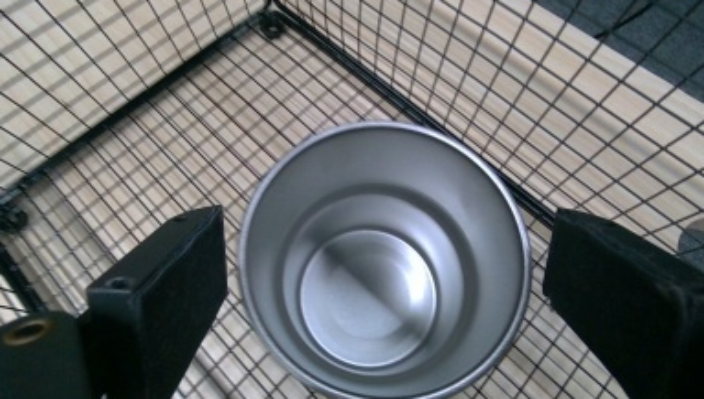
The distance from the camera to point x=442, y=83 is 23.7 centimeters.
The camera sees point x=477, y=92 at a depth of 23.5 centimeters.
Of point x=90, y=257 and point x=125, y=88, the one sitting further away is point x=125, y=88.
